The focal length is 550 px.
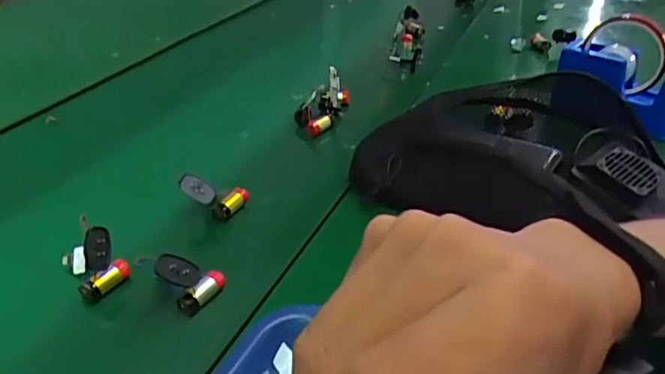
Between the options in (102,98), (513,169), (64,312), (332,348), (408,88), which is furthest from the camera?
(102,98)

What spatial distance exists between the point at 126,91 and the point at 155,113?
0.109m

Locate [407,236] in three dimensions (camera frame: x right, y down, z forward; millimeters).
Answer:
(22, 14, 162)

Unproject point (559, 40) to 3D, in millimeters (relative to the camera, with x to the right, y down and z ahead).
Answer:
(346, -223, 840)

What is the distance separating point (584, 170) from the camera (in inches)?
16.80

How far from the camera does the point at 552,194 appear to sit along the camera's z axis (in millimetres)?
453

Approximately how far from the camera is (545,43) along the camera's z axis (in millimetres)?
854

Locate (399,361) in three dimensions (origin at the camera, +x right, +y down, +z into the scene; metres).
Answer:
(0.015, 0.039, 0.124)

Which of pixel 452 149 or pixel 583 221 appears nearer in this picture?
pixel 583 221

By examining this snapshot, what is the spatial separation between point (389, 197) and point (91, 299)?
0.260m

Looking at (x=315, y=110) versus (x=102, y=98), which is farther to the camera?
(x=102, y=98)

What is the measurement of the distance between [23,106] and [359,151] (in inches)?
25.96

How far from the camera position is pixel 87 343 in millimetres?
379

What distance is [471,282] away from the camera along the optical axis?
0.450 feet

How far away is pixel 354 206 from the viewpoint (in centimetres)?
50.8

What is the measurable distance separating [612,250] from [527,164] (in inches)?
10.59

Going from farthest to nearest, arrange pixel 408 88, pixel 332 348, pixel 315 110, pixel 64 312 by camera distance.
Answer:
pixel 408 88 > pixel 315 110 > pixel 64 312 > pixel 332 348

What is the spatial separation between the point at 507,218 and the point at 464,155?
0.215 ft

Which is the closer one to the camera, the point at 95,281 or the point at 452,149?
the point at 95,281

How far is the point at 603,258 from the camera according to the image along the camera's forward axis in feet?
0.670

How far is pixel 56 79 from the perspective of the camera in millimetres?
1583

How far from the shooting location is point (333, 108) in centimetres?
66.7
